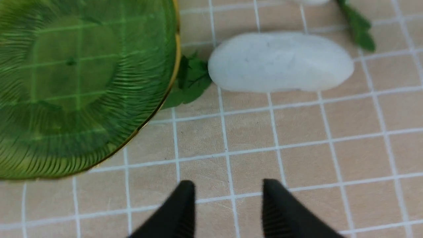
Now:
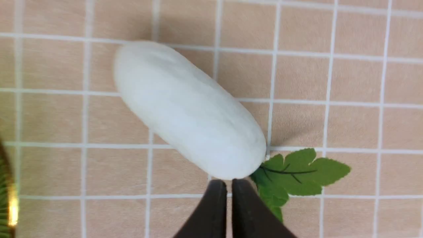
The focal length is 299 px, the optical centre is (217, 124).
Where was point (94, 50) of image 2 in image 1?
out of view
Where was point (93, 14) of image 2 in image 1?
out of view
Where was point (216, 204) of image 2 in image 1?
on the gripper
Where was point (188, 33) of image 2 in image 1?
out of view
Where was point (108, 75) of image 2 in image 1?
out of view
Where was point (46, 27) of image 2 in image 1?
out of view
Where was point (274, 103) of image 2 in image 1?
out of view
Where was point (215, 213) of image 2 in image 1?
on the gripper
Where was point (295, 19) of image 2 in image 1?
out of view
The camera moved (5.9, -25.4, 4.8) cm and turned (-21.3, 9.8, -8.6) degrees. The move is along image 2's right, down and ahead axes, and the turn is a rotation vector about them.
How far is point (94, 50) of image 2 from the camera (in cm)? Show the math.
Same point in image 1: out of view, so can't triangulate
Depth by eye: about 22.5 cm
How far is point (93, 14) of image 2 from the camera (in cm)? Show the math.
Same point in image 1: out of view, so can't triangulate
Depth by eye: about 22.3 cm
